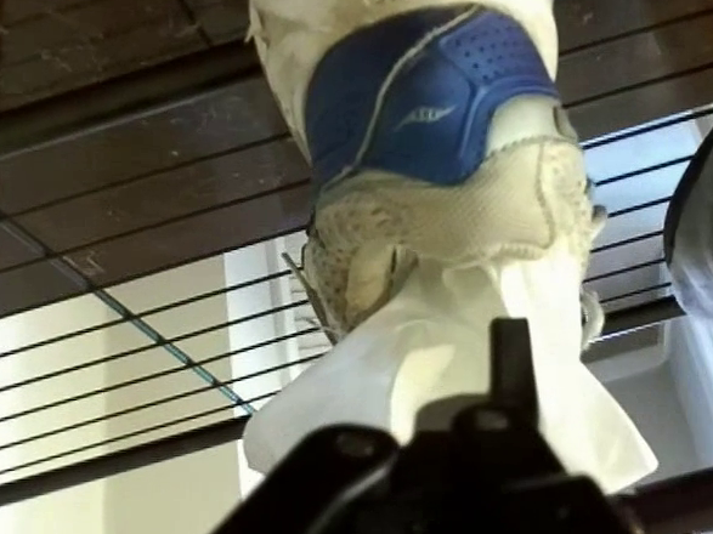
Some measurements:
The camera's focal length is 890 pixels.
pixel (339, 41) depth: 8.8 inches.
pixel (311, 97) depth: 9.4 inches.
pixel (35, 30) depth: 18.6 inches.
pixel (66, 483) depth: 22.8 inches.
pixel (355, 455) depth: 4.6 inches.
